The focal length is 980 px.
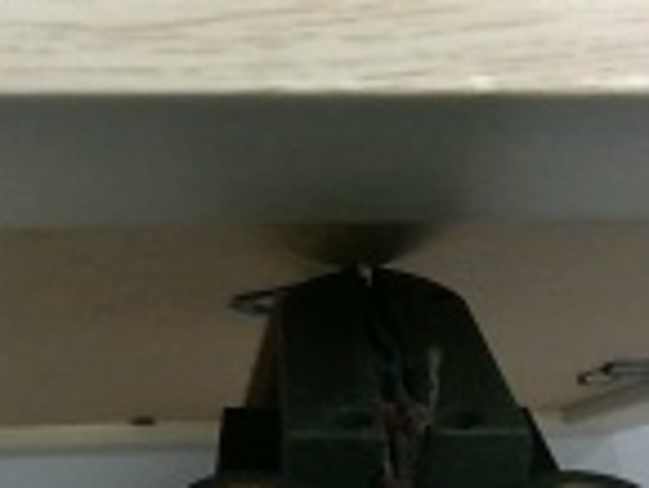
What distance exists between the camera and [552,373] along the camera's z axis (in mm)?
207

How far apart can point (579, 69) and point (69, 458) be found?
0.201 metres

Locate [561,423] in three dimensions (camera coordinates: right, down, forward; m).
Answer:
(0.061, 0.047, 0.252)

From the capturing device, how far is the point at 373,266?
113 mm

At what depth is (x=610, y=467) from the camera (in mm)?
250

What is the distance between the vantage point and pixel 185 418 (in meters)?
0.233

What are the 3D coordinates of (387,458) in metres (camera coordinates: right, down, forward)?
(0.005, 0.018, 0.081)

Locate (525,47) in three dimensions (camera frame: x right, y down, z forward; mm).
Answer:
(12, -12, 61)

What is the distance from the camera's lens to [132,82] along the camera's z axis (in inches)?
2.20

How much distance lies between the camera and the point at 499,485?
8.1 centimetres

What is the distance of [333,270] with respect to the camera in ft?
0.371

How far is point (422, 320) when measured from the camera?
0.099m

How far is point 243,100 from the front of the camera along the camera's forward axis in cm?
5.7
